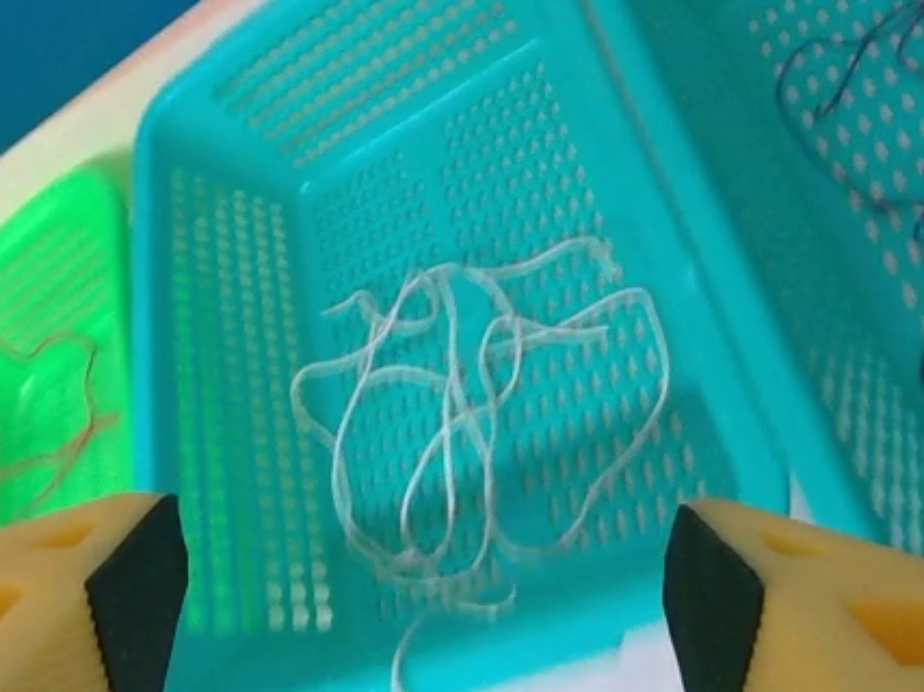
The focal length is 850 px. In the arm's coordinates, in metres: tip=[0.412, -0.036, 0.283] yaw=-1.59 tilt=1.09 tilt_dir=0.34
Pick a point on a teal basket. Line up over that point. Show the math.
Teal basket: pixel (414, 113)
Spot straight below the gripper: (858, 653)
Offset right in the image ≈ -0.175 m
Offset up in the image ≈ 0.294 m
Image right, in the arm's axes = (cos(yaw), sin(yaw)) = (cos(-1.59), sin(-1.59)) = (-0.019, -1.000)
Image up, in the arm's axes = (-sin(yaw), cos(yaw)) = (1.000, -0.019)
Move = offset right · image right + offset up · image up = -0.175 · (-0.019, -1.000) + 0.294 · (1.000, -0.019) = (0.297, 0.169) m
Target = tip + move = (0.412, -0.036) + (0.297, 0.169) = (0.709, 0.133) m
Distance to move = √(0.297² + 0.169²) = 0.342 m
Lined up before the move (within 0.02 m)? 0.342 ≥ 0.02, so no
